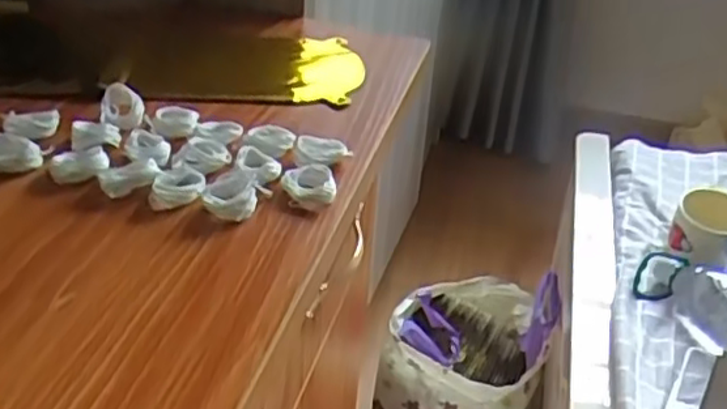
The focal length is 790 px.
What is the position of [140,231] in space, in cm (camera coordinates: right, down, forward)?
(-11.4, 1.4, 40.3)

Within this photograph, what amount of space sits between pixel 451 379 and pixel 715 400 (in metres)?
0.402

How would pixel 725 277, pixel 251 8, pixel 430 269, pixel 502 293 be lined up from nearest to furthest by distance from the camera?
1. pixel 251 8
2. pixel 725 277
3. pixel 502 293
4. pixel 430 269

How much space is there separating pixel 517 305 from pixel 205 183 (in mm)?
900

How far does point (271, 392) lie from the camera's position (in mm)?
518

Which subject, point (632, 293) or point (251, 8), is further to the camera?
point (632, 293)

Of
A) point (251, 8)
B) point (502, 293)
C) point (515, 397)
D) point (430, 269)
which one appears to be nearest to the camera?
point (251, 8)

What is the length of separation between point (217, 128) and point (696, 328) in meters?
0.638

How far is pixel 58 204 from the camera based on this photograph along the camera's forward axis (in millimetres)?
420

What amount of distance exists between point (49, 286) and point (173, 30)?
13.71 inches

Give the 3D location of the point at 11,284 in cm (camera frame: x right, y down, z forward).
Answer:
(-16.3, 3.7, 36.6)

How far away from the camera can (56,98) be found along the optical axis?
505 millimetres

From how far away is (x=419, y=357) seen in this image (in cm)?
107.7

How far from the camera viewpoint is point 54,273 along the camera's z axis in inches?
14.64

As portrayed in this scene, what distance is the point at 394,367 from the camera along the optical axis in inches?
46.42

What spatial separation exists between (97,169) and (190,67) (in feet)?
0.845

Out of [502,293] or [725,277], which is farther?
[502,293]

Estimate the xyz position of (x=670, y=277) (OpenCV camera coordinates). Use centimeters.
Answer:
(36.2, 8.6, 92.6)

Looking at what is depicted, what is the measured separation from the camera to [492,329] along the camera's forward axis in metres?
1.275

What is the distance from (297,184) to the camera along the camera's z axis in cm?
43.6

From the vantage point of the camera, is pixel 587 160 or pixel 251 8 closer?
pixel 251 8

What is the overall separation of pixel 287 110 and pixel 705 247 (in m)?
0.634

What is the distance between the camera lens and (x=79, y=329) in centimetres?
34.0
